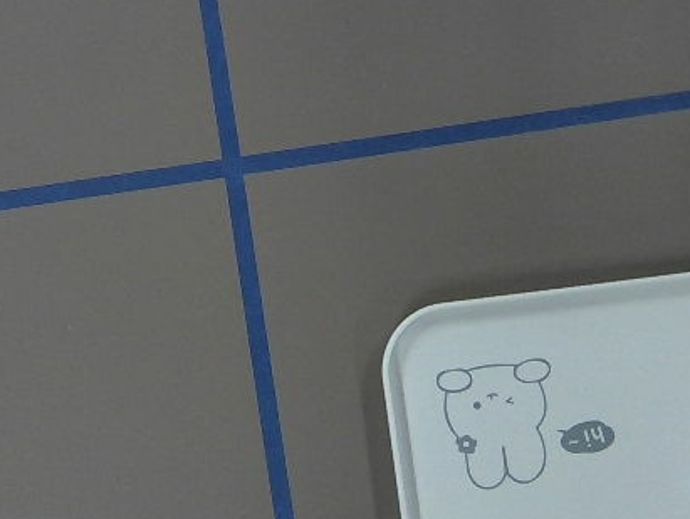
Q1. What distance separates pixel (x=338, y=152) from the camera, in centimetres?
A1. 41.7 cm.

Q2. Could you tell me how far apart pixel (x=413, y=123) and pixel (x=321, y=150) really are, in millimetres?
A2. 52 mm.

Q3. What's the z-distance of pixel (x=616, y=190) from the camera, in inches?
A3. 17.0 in.

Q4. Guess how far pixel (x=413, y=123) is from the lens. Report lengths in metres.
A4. 0.421 m.

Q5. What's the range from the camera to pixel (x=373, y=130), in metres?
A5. 0.419 m.

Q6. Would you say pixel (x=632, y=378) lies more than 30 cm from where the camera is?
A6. Yes.

